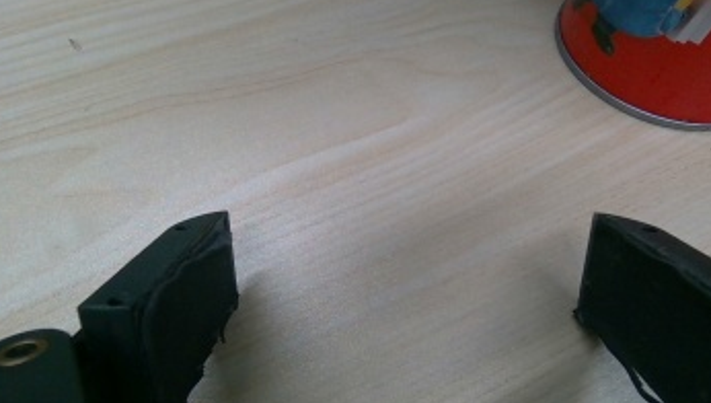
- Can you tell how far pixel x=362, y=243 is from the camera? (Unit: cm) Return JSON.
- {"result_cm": 11.0}
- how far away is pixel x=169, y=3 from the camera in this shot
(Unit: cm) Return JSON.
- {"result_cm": 15.8}
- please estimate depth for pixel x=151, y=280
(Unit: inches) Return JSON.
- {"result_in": 2.6}
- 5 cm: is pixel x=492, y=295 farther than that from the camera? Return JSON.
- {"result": true}
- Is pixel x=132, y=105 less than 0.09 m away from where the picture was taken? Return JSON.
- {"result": false}
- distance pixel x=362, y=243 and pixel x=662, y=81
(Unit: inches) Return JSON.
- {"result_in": 3.6}
